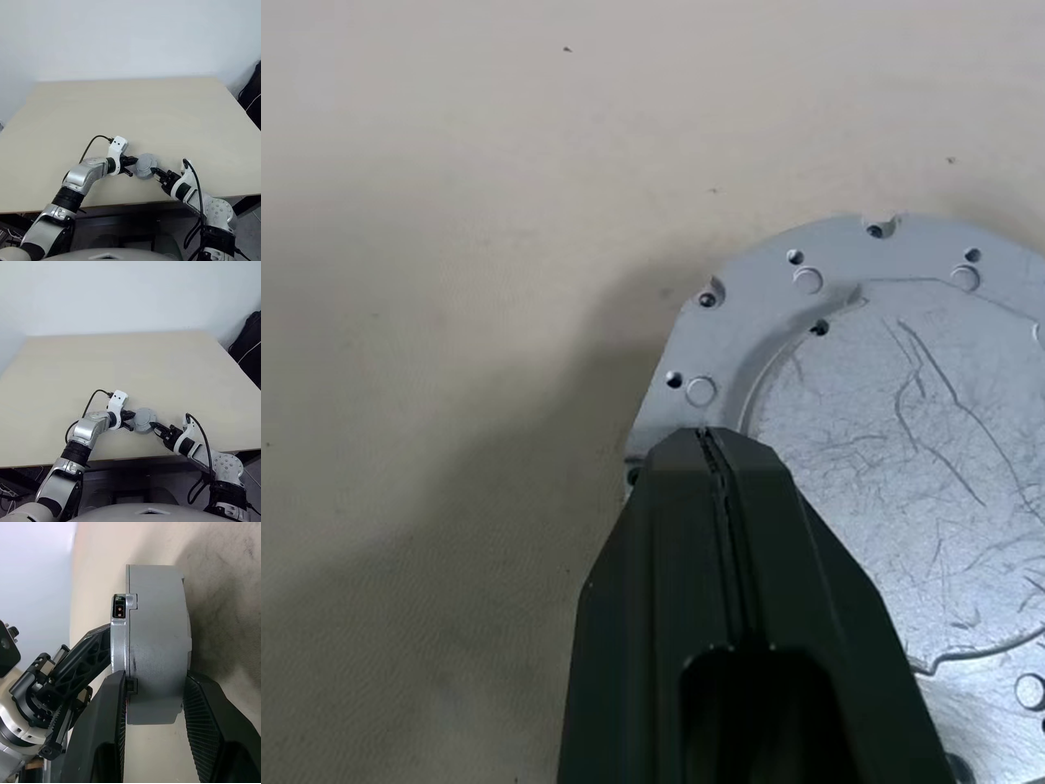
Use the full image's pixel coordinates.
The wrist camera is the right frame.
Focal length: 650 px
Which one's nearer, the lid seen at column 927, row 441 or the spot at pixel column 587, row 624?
the spot at pixel column 587, row 624
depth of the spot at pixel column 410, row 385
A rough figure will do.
about 13 cm
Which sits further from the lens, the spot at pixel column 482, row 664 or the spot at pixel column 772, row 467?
the spot at pixel column 482, row 664
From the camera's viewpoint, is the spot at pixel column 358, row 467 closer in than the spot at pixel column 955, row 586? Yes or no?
no
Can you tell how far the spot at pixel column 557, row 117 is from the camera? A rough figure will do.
about 17 cm
